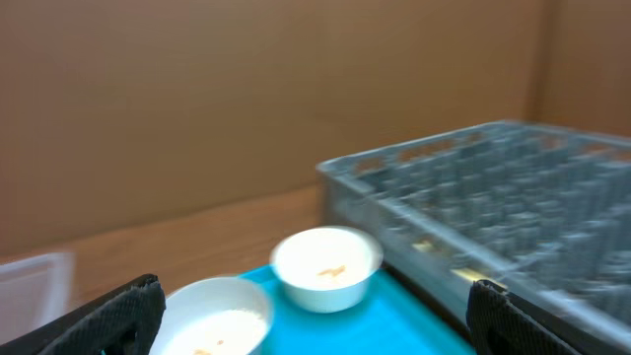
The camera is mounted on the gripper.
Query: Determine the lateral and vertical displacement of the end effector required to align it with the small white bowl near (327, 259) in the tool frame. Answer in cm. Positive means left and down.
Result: (-1.6, 21.6)
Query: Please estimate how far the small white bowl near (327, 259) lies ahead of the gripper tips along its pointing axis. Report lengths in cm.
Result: 27.0
